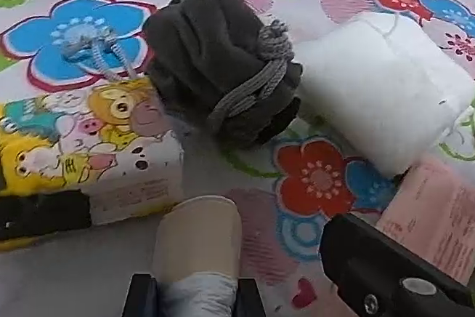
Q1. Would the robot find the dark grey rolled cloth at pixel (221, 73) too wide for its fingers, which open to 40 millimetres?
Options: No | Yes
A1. Yes

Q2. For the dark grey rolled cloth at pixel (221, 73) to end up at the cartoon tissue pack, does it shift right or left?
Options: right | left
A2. left

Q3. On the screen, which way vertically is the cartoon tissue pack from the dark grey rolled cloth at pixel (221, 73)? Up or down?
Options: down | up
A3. down

